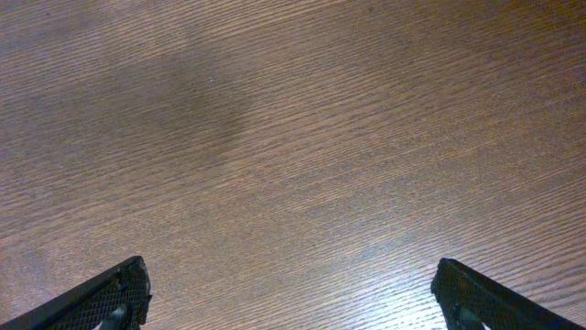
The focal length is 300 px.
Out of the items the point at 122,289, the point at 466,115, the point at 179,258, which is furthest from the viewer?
the point at 466,115

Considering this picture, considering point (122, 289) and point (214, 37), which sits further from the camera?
point (214, 37)

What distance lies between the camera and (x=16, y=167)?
20.7 centimetres

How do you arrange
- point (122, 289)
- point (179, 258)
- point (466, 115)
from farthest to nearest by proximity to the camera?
point (466, 115), point (179, 258), point (122, 289)

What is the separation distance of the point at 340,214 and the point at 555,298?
0.176 m

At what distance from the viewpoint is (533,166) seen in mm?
230

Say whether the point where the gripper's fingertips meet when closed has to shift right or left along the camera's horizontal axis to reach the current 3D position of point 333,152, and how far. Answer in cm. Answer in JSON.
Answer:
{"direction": "right", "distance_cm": 3.2}

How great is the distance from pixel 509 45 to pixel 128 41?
29.9 centimetres

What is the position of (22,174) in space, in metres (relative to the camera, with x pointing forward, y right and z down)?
(0.206, -0.188, 0.008)

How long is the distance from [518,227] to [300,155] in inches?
6.94

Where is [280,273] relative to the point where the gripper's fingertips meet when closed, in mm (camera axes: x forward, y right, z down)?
(117, -7, 43)

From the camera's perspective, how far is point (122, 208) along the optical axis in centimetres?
20.9

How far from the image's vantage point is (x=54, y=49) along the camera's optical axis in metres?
0.216

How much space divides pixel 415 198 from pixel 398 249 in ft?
0.131

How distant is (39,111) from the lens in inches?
8.31

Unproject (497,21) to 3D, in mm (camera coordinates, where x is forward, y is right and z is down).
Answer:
(240, 169, -116)

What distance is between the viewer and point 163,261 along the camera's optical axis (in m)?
0.207

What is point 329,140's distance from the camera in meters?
0.222

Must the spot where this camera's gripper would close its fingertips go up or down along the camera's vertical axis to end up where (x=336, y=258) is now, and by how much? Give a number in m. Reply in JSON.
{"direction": "down", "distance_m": 0.033}

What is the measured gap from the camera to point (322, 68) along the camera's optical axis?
0.745 ft

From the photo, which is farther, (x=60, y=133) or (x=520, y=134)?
(x=520, y=134)

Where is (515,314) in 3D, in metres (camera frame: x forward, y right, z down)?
(0.062, 0.048, 0.032)

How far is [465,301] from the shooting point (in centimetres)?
7.9

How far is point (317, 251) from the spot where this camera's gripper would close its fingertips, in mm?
125

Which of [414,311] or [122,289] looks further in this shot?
[414,311]

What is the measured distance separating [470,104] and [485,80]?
0.024 m

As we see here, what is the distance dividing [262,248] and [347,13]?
0.192 m
